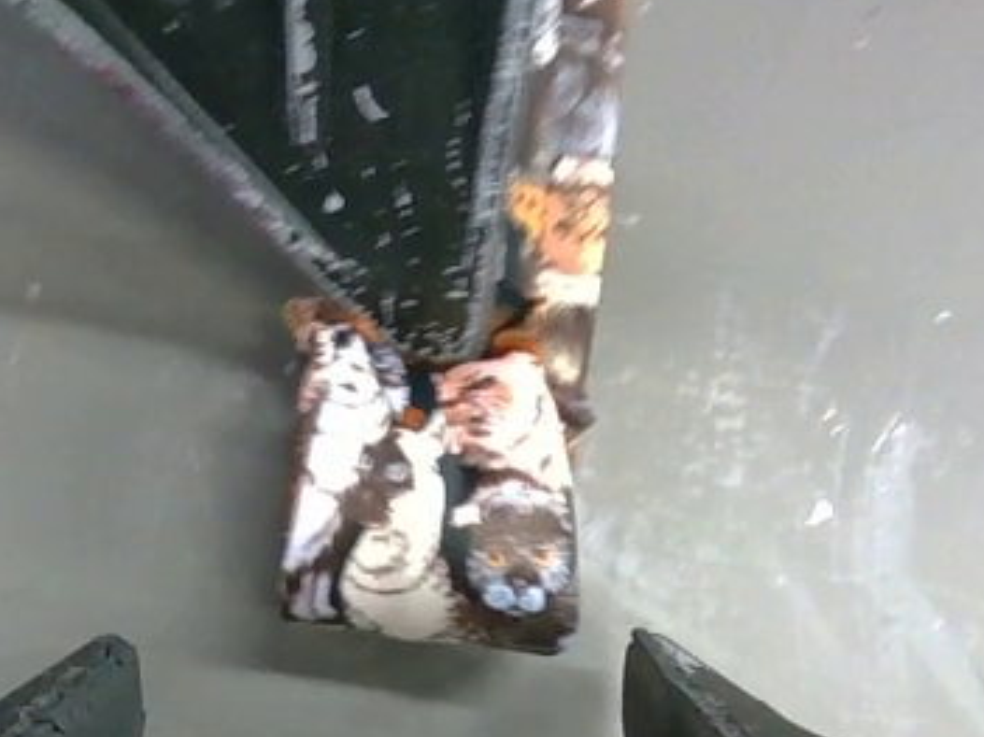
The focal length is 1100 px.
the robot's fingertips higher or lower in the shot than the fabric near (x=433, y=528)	lower
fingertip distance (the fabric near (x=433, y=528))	2.7 cm
